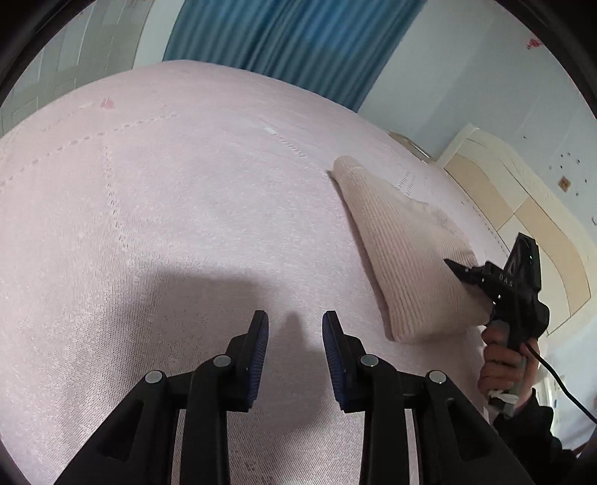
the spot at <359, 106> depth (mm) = 1733
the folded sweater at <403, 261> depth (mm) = 221
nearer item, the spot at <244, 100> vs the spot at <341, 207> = spot at <341, 207>
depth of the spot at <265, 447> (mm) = 105
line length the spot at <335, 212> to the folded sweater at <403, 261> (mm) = 120
